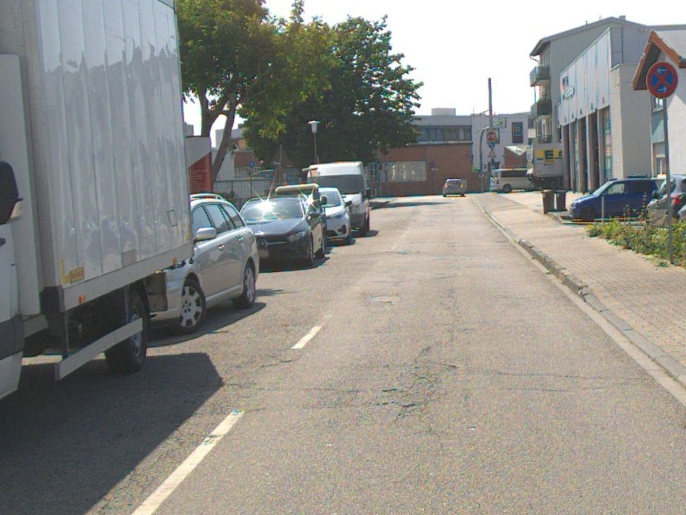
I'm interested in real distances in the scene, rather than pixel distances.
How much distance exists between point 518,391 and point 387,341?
3.11 meters

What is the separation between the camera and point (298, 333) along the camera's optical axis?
42.0 ft

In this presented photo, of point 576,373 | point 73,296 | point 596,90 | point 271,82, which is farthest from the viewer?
point 596,90

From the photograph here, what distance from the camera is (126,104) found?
9.71m

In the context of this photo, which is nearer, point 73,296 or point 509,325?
point 73,296

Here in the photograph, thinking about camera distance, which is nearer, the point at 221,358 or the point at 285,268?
the point at 221,358

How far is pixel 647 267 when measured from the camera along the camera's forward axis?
1816 cm

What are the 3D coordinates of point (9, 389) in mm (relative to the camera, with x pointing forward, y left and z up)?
(7500, 2019, -759)

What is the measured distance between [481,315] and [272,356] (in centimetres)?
362

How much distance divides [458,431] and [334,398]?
1553 millimetres

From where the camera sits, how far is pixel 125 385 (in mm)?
10024

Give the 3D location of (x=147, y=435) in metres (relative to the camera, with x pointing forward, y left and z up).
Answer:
(7.97, 1.27, -1.11)

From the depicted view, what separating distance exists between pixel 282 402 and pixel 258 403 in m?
0.23

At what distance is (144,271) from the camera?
989 centimetres

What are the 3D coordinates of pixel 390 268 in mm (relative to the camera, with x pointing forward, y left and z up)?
(21773, -885, -199)

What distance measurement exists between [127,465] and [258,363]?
3.61 metres

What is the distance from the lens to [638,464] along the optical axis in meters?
6.46

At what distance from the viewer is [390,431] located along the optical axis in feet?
24.8

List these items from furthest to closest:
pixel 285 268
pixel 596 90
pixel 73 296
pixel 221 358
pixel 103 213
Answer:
pixel 596 90, pixel 285 268, pixel 221 358, pixel 103 213, pixel 73 296

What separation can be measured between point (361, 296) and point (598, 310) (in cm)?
383

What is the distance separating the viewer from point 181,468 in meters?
6.91

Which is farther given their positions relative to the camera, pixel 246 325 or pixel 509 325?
pixel 246 325

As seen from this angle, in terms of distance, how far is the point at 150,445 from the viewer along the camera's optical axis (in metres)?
7.62
